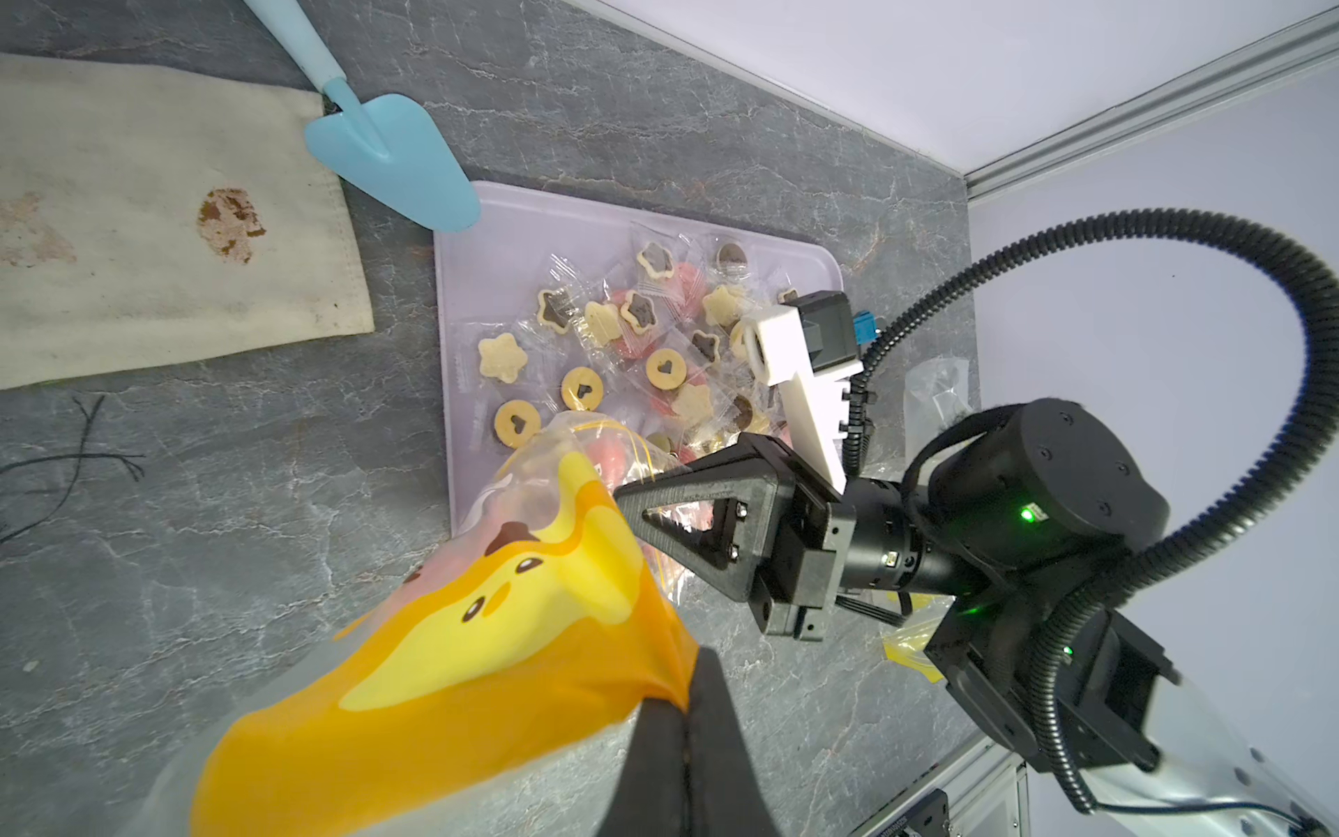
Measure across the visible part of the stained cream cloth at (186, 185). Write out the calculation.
Actual size ≈ 13.5 cm
Endpoints: (186, 72), (186, 360)
Size in pixels = 360 - 72 = 288 px
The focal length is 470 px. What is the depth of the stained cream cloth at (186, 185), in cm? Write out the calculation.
Distance from the camera = focal length * actual size / size in pixels = 470 * 13.5 / 288 = 22.0 cm
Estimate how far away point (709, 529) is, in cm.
23.8
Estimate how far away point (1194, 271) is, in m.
0.53
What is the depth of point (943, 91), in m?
0.52
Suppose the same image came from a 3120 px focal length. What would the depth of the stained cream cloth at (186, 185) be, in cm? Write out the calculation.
Distance from the camera = focal length * actual size / size in pixels = 3120 * 13.5 / 288 = 146.2 cm
